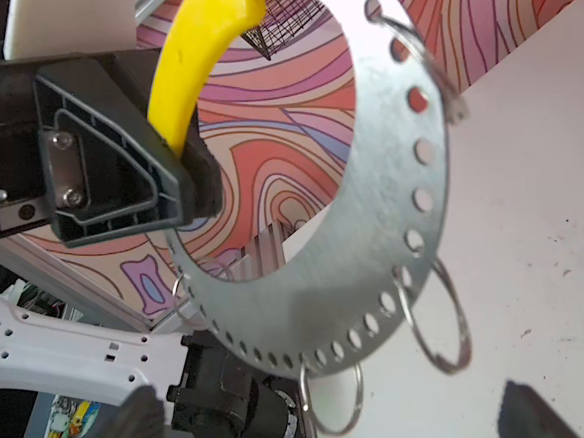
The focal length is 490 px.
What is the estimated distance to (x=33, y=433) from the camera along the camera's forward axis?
35.05 inches

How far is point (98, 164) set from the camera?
7.34 inches

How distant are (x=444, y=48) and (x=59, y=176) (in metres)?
0.631

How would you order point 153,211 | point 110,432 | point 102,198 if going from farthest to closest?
point 102,198 → point 153,211 → point 110,432

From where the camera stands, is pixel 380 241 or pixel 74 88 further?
pixel 74 88

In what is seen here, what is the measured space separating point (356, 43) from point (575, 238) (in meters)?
0.461

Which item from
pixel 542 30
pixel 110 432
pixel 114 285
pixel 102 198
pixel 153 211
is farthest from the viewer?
pixel 114 285

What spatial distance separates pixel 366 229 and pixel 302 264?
2.5 centimetres

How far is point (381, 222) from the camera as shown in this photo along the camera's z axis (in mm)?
93

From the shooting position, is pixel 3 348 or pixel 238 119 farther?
pixel 238 119

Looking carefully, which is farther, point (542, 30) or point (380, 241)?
point (542, 30)

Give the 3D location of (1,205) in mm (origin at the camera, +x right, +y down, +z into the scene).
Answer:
(-113, -7, 203)

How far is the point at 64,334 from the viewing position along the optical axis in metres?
0.486

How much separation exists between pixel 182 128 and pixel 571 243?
43.5cm

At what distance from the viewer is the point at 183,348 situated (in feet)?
1.636

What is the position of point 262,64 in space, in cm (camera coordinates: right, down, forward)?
(-4.2, -20.4, 67.2)

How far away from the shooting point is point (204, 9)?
115mm

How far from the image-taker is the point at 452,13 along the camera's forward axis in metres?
0.659

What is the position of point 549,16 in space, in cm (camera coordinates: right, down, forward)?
(38.7, -28.4, 67.9)

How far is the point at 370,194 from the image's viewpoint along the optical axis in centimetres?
9.3

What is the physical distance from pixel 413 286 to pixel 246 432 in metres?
0.468

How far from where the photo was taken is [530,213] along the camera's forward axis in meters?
0.506

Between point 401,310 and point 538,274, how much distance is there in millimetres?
431
